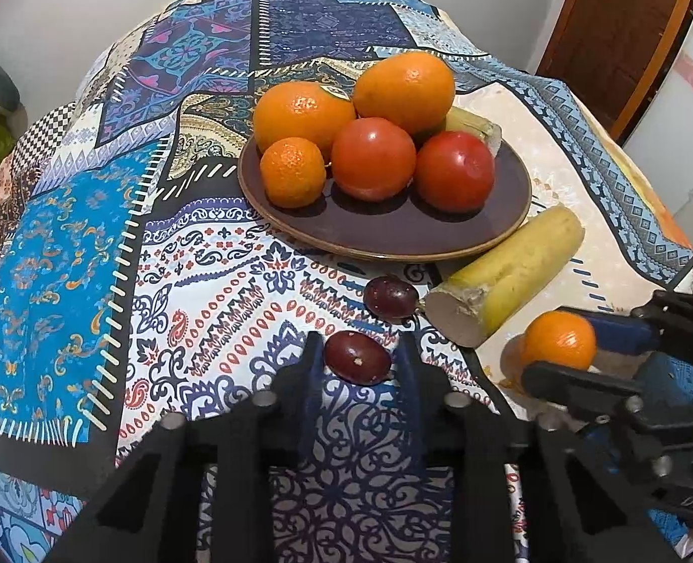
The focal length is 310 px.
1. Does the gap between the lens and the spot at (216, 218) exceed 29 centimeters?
No
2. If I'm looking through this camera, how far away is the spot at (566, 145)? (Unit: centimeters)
It's 20.3 centimeters away.
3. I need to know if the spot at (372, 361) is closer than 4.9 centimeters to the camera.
No
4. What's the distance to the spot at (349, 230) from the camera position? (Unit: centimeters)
About 15.7 centimeters from the camera.
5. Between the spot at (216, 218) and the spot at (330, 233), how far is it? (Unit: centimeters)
About 6.9 centimeters, straight-line.
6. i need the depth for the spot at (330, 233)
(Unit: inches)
About 5.9 inches.
